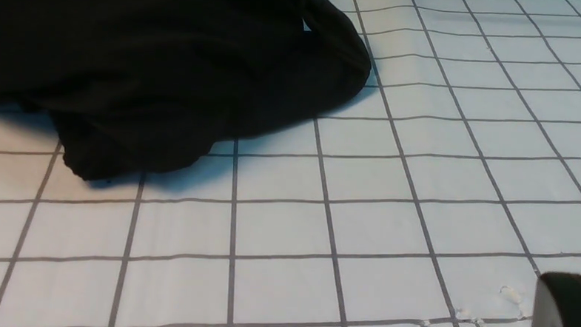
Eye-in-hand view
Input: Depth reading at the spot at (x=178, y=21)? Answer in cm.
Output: 33.1
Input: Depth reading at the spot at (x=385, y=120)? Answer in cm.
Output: 41.1
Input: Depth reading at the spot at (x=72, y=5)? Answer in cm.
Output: 32.8
